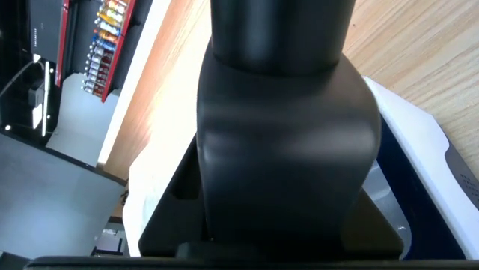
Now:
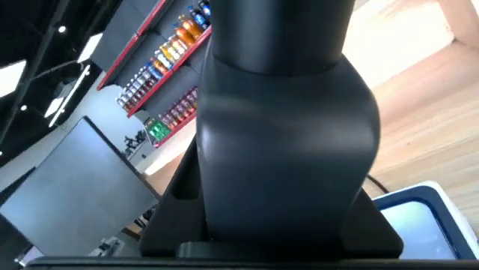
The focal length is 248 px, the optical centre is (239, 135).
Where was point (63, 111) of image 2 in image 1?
[48, 117]
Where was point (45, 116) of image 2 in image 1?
[34, 128]
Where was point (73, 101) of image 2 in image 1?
[52, 104]
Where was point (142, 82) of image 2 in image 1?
[98, 60]
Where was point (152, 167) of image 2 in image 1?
[104, 155]
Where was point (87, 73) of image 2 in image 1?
[51, 70]
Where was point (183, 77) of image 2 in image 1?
[138, 39]
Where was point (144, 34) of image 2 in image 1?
[74, 4]
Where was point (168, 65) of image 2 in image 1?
[116, 31]
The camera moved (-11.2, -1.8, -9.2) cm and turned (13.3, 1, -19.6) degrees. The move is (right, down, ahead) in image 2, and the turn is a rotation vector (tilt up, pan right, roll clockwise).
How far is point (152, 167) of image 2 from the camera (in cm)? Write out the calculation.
In image 1: (104, 155)
Lens distortion: small
Without the rotation = (104, 155) rotated by (-13.3, -1, 19.6) degrees = (86, 164)
Parallax in x = 86 - 152 = -66 px
Pixels from centre = 86 - 239 = -153 px
Depth = (focal length * move right - pixels from centre * move ahead) / parallax = (248 * (-11.2) - (-153) * (-9.2)) / (-66) = (-2777.6 - 1407.6) / (-66) = -4185.2 / (-66) = 63.4 cm
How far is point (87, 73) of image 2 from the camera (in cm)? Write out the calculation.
In image 1: (51, 70)
Lens distortion: small
Without the rotation = (51, 70) rotated by (-13.3, -1, 19.6) degrees = (78, 71)
Parallax in x = 78 - 87 = -9 px, too small to triangulate
Depth ~ 422.6 cm
